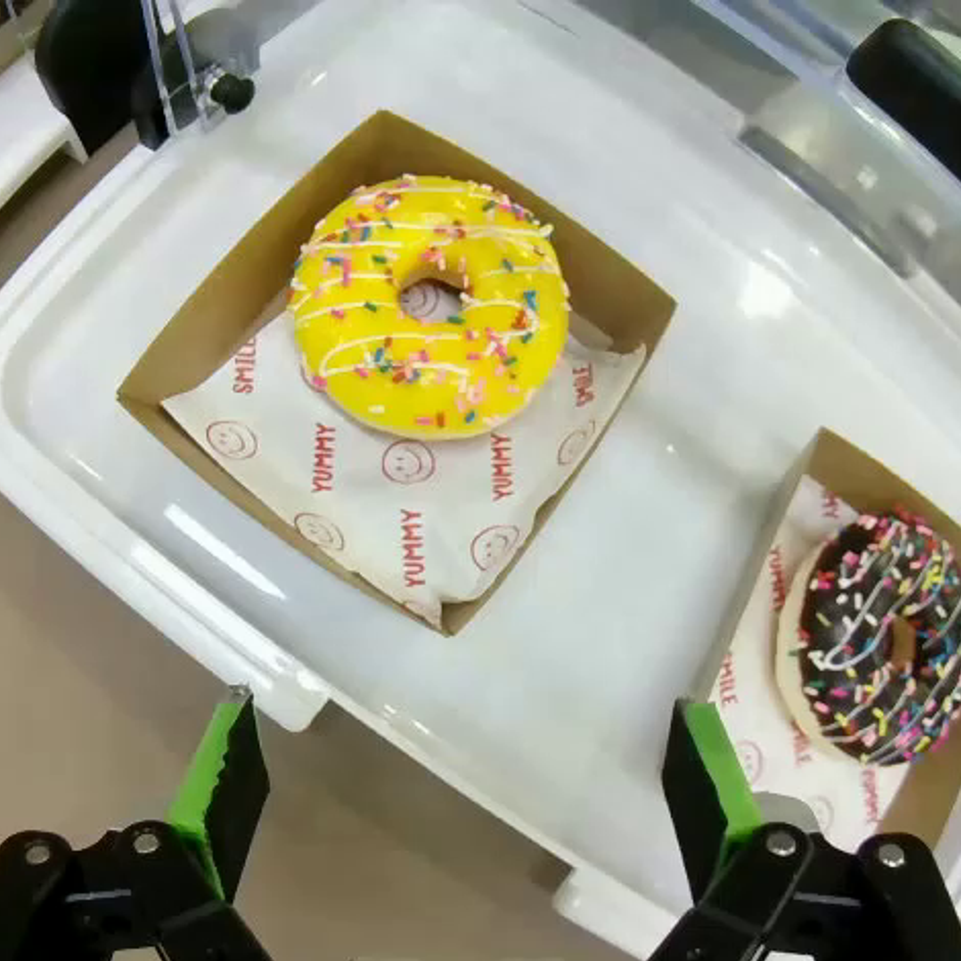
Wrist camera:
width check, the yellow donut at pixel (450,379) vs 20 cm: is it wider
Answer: Nope
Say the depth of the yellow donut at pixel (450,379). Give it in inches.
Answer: The camera sees the yellow donut at pixel (450,379) at a depth of 8.9 in.
